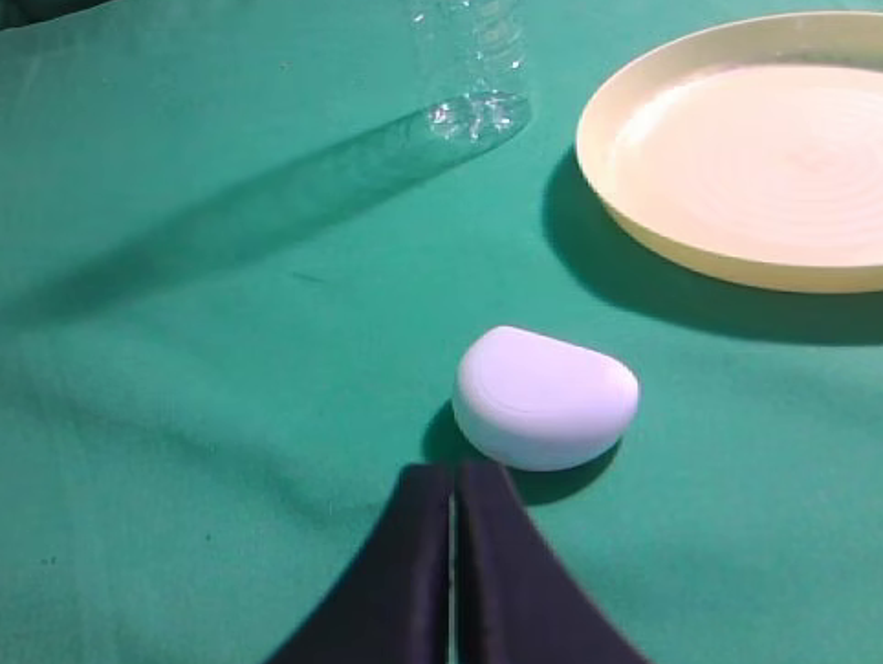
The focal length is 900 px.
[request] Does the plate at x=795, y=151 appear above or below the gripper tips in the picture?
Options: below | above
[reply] above
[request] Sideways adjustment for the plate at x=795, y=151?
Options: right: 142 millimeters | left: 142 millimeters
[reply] right: 142 millimeters
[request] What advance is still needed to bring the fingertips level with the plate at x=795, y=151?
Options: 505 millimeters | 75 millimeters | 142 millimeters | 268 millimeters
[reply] 268 millimeters
